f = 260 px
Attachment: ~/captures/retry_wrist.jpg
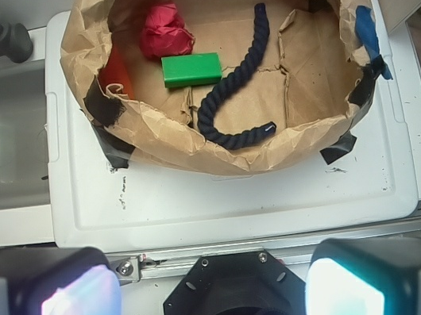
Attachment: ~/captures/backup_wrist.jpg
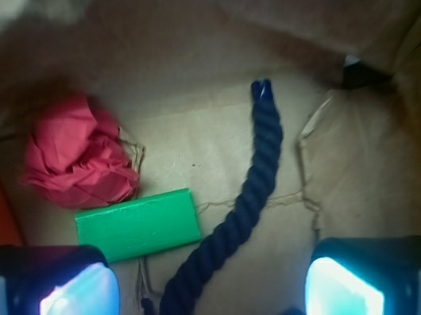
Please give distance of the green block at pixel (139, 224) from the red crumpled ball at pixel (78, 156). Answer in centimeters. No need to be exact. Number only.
5
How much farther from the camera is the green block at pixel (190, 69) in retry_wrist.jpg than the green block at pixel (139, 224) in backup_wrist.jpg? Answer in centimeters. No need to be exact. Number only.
14
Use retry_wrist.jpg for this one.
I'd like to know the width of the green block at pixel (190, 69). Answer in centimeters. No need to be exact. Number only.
3
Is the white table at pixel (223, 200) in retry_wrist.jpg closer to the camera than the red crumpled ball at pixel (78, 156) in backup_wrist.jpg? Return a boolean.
False
